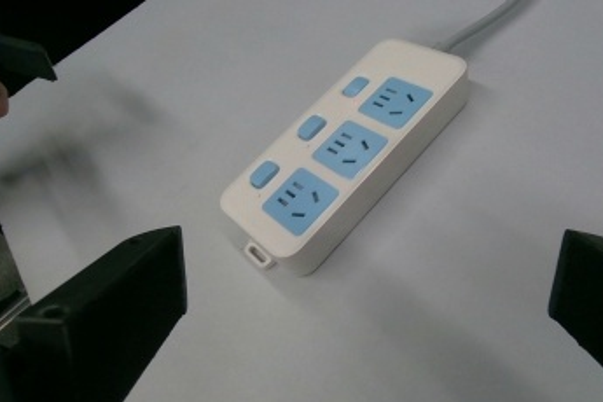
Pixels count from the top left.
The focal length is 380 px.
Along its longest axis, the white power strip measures 179 millimetres.
